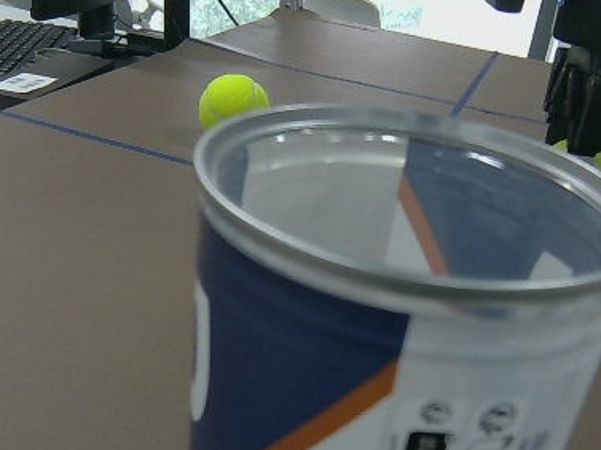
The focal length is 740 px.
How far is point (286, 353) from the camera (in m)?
0.111
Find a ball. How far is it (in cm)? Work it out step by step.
Pixel: (231, 94)
Edge pixels: (198, 107), (261, 85)
Apparent size = √((261 − 198)² + (107 − 85)²) = 67 px
Actual size ≈ 6.5 cm
Depth = focal length × actual size / apparent size = 740 × 6.5 / 67 = 71.8 cm
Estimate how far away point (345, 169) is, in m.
0.157
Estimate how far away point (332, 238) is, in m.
0.163
